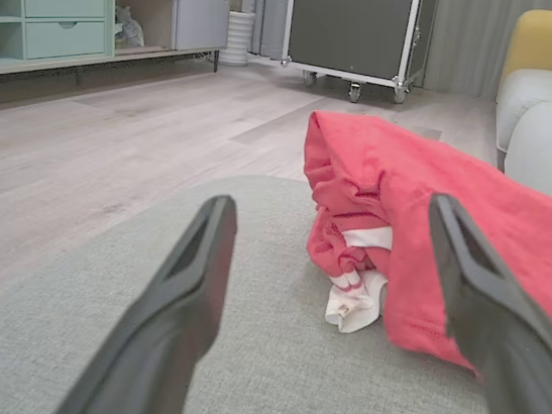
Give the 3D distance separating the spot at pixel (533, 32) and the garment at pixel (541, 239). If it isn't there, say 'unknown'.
8.8 feet

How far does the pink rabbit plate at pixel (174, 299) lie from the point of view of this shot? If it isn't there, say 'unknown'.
unknown

